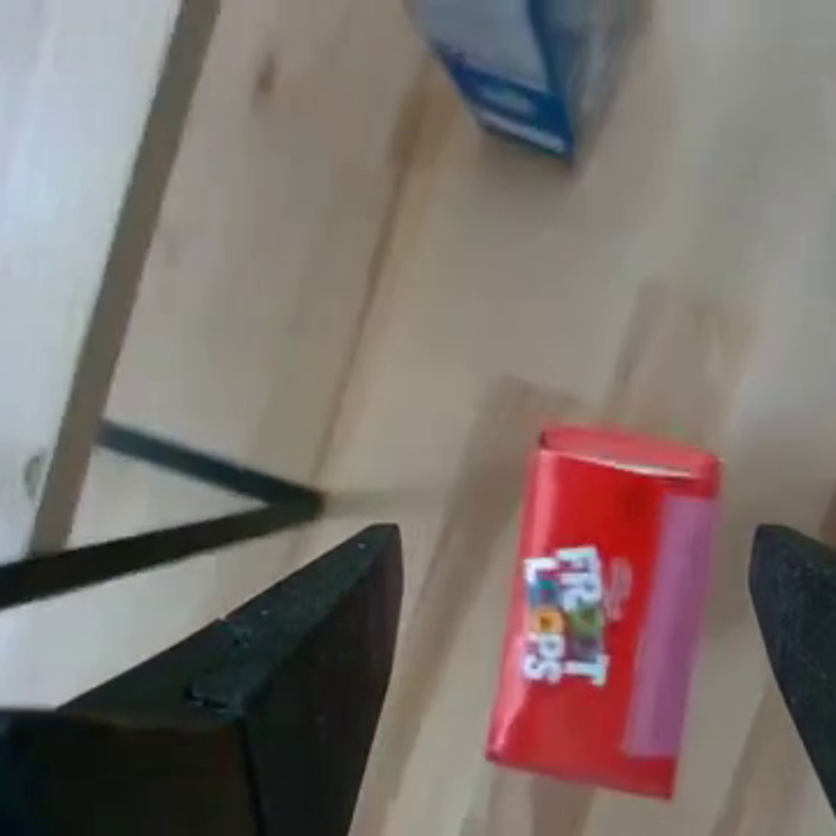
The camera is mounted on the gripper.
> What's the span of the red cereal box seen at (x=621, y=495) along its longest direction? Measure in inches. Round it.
3
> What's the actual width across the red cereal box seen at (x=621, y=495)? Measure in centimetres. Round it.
4
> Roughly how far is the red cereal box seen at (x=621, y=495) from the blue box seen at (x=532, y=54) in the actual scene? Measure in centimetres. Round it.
12
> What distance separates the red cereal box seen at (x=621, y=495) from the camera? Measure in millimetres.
154
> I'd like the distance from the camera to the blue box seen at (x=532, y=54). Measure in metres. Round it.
0.19
